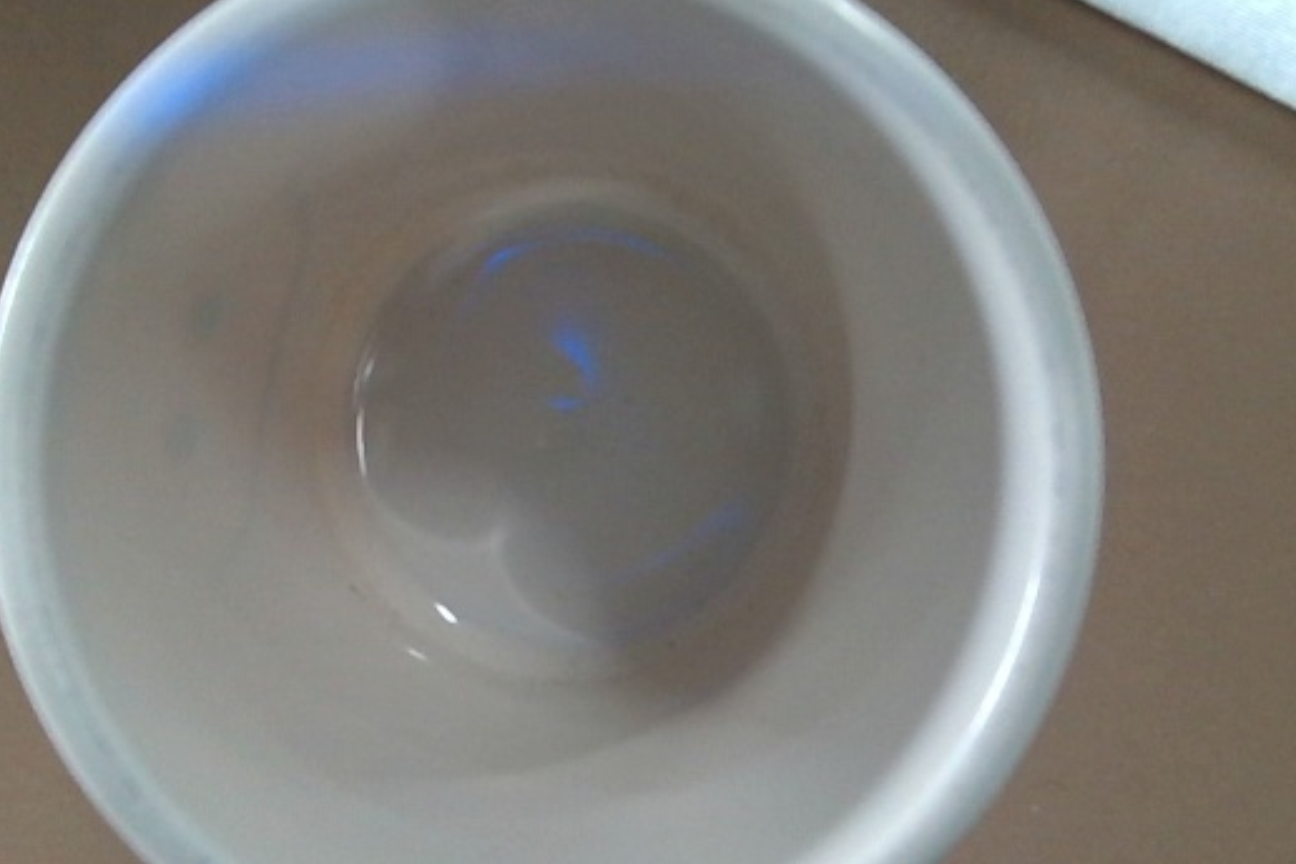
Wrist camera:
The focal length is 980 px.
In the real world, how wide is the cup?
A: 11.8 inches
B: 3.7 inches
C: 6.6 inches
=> B
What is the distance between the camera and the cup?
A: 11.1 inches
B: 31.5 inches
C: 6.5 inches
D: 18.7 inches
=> C
